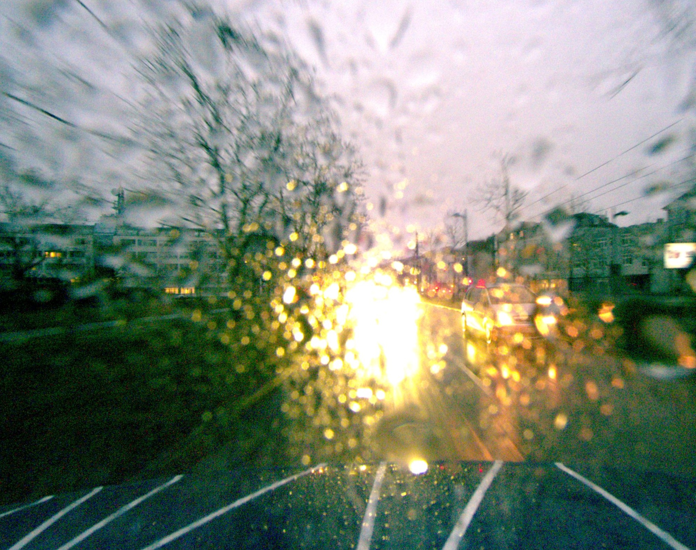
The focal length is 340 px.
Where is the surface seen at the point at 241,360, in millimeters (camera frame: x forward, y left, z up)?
(7894, 2332, -1924)

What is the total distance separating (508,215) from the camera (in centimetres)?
1561

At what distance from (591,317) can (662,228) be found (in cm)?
5151

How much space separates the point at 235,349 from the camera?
9.40m

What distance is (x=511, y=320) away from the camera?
340 inches

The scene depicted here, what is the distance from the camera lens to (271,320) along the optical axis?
17939mm

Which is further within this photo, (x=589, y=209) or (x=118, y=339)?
(x=589, y=209)

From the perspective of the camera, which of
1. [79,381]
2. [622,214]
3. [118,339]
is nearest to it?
[79,381]

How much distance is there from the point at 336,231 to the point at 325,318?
1403 centimetres

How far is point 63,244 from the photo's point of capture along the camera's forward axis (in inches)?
1669

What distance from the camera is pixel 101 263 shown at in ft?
165

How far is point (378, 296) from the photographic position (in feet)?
60.5

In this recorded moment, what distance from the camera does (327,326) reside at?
13.9 metres

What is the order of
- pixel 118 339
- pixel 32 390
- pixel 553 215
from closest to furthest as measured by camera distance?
pixel 32 390
pixel 118 339
pixel 553 215

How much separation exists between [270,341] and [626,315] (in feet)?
50.4

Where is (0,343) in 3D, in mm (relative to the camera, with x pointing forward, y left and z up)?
(11608, 10479, -2129)

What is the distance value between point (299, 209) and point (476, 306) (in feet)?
20.9

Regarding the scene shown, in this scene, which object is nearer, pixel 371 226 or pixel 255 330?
pixel 255 330

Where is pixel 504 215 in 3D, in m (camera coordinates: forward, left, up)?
(15.87, -7.62, 2.86)

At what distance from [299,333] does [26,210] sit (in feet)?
113

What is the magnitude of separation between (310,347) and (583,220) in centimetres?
2458

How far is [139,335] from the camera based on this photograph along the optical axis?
12.9m

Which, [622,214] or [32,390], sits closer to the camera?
[32,390]
